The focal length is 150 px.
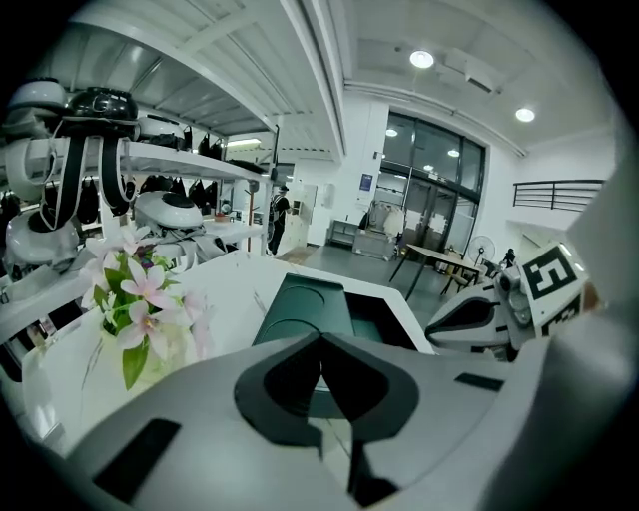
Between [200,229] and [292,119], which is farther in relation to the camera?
[292,119]

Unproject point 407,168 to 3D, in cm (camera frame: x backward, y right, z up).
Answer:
(-367.0, 258.9, 257.5)

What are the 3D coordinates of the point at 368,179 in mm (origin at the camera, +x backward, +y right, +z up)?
(-3828, 1387, 2151)

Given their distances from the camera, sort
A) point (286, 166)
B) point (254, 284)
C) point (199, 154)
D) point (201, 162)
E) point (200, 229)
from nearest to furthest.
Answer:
point (254, 284) < point (201, 162) < point (200, 229) < point (199, 154) < point (286, 166)

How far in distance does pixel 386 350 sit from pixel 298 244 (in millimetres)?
4375

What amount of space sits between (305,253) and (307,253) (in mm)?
49

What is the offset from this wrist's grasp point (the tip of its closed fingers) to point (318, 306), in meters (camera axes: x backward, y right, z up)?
(-0.156, -0.010, -0.039)

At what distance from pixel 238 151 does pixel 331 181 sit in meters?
3.366

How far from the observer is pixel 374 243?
3.962 metres

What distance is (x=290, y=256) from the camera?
128.25 inches

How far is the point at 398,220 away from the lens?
3.866 meters

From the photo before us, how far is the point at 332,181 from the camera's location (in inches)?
158.97

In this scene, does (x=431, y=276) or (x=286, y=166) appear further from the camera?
(x=286, y=166)

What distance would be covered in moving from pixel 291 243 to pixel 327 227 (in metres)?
1.178

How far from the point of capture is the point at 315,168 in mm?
4031

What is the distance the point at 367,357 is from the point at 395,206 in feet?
15.221

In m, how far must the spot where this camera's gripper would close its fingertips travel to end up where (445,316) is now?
0.171

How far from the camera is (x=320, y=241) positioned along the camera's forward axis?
4.352m

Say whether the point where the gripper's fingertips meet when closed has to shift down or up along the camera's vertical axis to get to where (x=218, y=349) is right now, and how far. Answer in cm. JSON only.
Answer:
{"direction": "down", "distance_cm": 10.4}

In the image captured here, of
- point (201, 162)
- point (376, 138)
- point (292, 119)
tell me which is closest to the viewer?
point (201, 162)

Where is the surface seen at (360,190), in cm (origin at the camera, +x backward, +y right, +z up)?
(-395.5, 117.3, 185.7)

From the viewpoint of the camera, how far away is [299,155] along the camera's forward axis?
400.2 cm

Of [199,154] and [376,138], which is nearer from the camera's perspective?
[199,154]

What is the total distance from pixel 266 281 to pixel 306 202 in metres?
3.937

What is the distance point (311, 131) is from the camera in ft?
8.855

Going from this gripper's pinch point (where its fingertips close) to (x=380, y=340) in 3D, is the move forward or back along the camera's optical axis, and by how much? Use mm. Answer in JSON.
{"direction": "forward", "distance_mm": 180}

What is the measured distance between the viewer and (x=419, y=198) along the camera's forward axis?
3.864m
